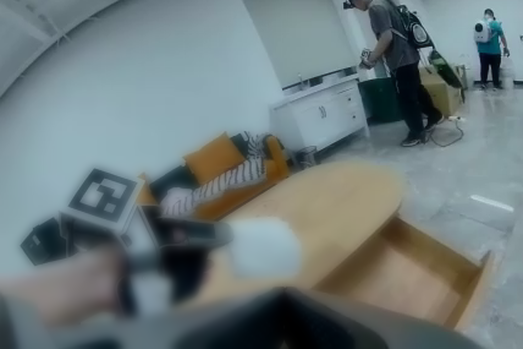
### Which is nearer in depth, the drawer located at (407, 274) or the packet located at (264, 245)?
When the drawer located at (407, 274) and the packet located at (264, 245) are compared by distance to the camera, the closer is the packet.

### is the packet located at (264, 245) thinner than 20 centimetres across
yes

